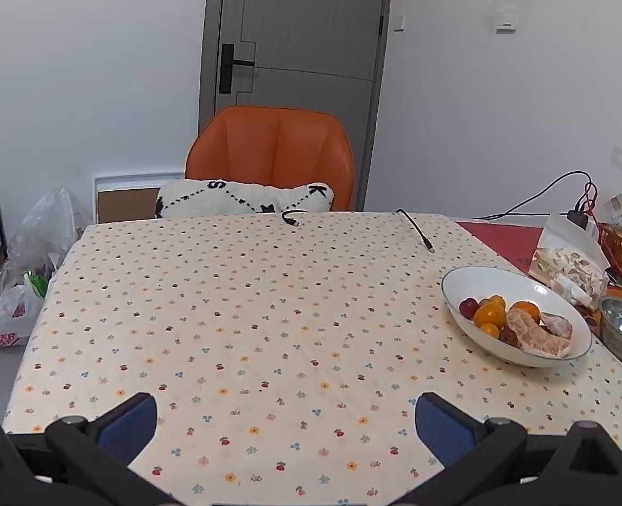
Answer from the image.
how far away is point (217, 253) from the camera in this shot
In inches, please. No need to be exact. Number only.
22
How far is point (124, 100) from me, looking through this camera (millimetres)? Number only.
1564
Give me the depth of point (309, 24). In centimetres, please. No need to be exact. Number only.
170
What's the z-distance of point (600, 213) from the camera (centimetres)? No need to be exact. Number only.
88
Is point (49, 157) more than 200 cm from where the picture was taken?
no
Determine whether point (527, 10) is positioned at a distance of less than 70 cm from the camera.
no
